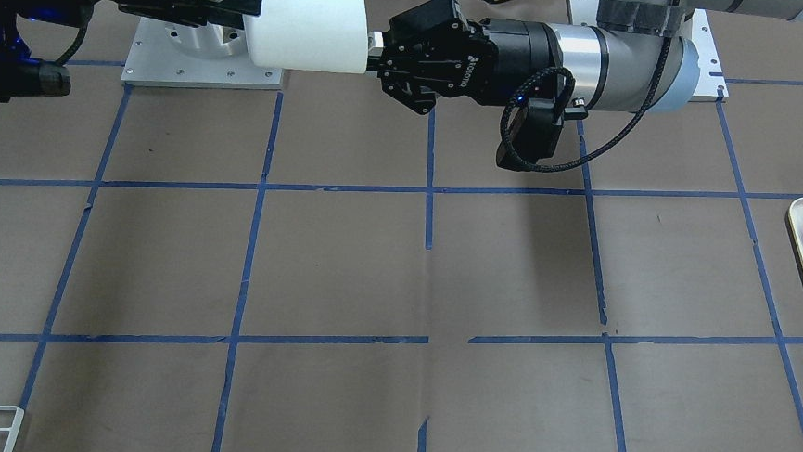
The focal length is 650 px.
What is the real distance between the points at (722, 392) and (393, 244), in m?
0.48
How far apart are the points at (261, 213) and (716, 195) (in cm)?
68.0
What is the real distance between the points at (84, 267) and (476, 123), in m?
0.60
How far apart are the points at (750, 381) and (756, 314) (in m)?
0.10
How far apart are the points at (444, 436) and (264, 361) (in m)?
0.25
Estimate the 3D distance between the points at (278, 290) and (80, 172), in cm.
36.6
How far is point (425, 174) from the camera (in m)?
0.98
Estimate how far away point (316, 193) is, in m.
0.95
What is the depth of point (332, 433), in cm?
78.9
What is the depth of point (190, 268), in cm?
88.4
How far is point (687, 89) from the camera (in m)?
0.61
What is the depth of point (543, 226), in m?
0.95
